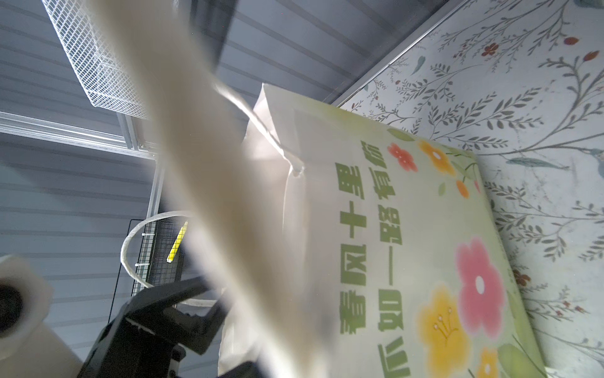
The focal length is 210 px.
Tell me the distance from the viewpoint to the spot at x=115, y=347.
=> The camera is 125 mm from the spot at x=115, y=347.
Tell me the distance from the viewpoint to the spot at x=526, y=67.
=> The camera is 231 mm from the spot at x=526, y=67.
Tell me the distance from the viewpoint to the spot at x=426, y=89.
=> The camera is 324 mm from the spot at x=426, y=89.
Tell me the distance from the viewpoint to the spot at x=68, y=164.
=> The camera is 662 mm from the spot at x=68, y=164.
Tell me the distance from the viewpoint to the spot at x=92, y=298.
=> The camera is 616 mm from the spot at x=92, y=298.
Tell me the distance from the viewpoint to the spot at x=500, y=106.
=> The camera is 245 mm from the spot at x=500, y=106.
